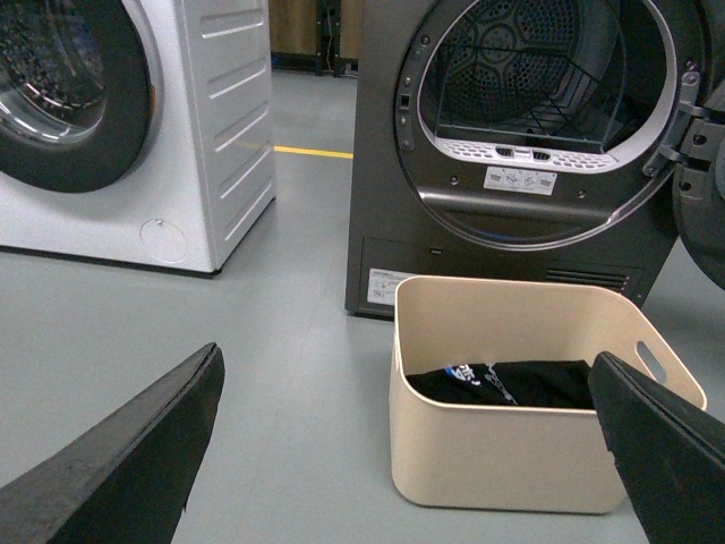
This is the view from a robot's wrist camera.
Looking through the camera, the spot at pixel 280,374 is about 82 cm away.
Looking at the spot at pixel 588,297 and the spot at pixel 370,309, what sits nearer the lens is the spot at pixel 588,297.
Looking at the spot at pixel 380,232 and the spot at pixel 187,417, the one further back is the spot at pixel 380,232.
The camera depth at the spot at pixel 114,527 is 7 cm.
In camera coordinates, the spot at pixel 543,196 has a depth of 80 cm.
